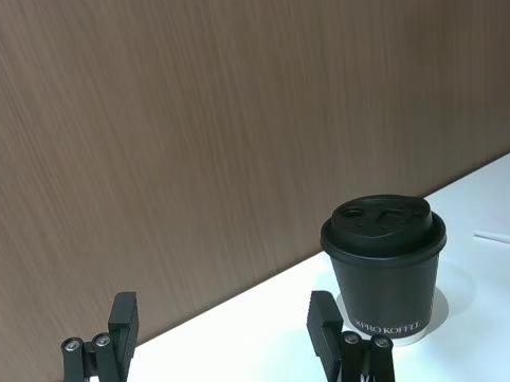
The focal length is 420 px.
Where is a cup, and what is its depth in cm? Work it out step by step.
Position in the image: (383, 267)
Edge pixels: (333, 267), (437, 267)
Size in pixels = 437 - 333 = 104 px
Real size ≈ 7.3 cm
Depth = focal length * real size / size in pixels = 420 * 7.3 / 104 = 29.5 cm
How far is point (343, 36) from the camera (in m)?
0.420
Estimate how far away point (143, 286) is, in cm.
41.0
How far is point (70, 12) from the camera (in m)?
0.315
